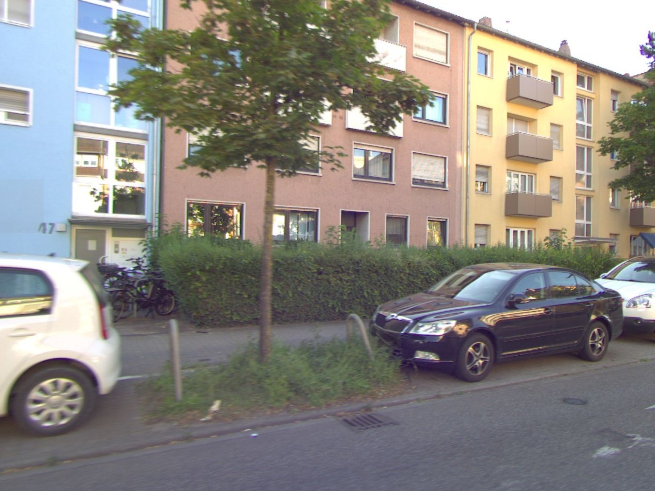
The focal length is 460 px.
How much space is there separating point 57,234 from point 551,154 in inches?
908

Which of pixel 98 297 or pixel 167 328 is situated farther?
pixel 167 328

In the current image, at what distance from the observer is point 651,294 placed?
8.32 metres

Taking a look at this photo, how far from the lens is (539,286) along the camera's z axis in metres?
6.73

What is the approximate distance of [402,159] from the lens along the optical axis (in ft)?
65.5

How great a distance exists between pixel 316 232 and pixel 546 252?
843cm

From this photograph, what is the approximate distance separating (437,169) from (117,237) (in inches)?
535

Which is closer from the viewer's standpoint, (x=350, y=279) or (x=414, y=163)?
(x=350, y=279)

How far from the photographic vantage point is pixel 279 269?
9403mm

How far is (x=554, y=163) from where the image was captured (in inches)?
964

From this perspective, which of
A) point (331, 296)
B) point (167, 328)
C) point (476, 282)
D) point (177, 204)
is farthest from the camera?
point (177, 204)

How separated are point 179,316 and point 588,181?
83.5 ft

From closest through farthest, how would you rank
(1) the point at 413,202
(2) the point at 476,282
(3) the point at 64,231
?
(2) the point at 476,282, (3) the point at 64,231, (1) the point at 413,202

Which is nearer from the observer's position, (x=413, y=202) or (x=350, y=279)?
(x=350, y=279)

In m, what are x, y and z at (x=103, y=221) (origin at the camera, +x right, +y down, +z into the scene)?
(-7.06, -0.73, 14.86)

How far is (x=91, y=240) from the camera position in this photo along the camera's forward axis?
583 inches

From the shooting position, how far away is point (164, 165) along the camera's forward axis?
50.9ft

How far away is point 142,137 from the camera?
15.4 meters

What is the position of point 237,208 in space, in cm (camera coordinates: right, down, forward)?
(-325, -128, 1675)

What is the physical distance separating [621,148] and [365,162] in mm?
9832

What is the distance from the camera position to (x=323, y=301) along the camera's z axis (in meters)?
9.98

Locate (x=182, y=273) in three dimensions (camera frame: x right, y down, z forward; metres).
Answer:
(-2.67, 0.49, 8.60)

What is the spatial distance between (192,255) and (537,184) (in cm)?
2057
